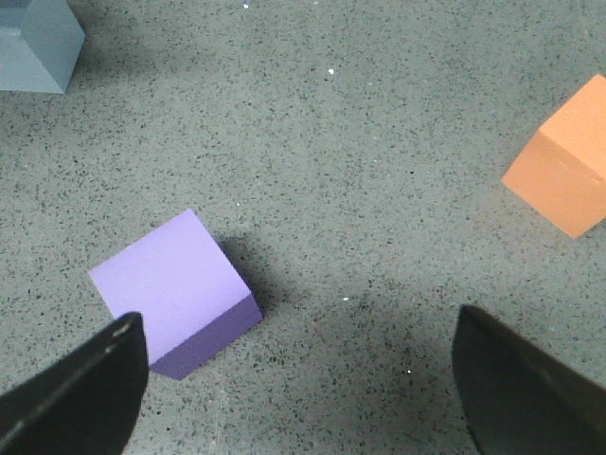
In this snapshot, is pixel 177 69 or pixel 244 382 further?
pixel 177 69

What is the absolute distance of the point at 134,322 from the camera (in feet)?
0.352

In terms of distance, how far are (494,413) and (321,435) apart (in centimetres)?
18.4

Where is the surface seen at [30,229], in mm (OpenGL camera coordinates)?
(-179, -9, -313)

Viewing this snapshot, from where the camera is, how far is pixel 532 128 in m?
0.338

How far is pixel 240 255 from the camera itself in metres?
0.303

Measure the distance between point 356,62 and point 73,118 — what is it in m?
0.219

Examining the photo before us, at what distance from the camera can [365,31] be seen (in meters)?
0.379

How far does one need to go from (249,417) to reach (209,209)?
13.3 cm

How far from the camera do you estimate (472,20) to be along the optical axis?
38.2 cm

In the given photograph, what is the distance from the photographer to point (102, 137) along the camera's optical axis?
34.2 cm

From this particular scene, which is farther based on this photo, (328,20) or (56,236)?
(328,20)

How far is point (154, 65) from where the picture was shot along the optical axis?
0.369 meters

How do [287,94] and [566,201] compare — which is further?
[287,94]

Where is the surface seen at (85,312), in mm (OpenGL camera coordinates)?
(-132, -59, -290)

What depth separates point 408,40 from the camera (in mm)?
375

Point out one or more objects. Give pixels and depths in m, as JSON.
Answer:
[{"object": "blue block", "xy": [34, 43], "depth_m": 0.321}, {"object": "purple cube", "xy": [175, 289], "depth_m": 0.234}, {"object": "orange cube", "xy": [563, 181], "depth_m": 0.277}]

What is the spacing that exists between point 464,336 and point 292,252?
0.652 feet
